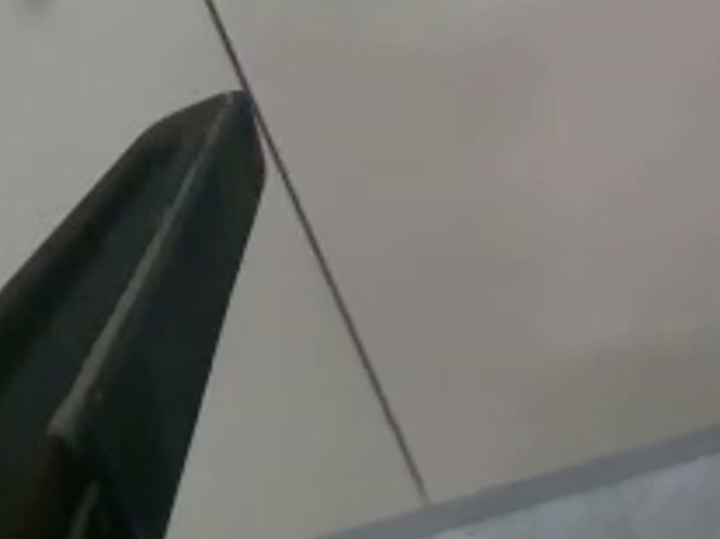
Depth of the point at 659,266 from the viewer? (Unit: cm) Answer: About 48.4 centimeters.
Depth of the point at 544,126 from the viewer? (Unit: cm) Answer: About 43.4 centimeters.
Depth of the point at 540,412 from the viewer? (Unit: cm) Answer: About 54.3 centimeters.
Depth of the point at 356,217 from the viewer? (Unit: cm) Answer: About 46.1 centimeters.
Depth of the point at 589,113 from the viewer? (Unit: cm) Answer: About 43.0 centimeters.
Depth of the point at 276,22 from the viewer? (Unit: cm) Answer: About 40.2 centimeters.
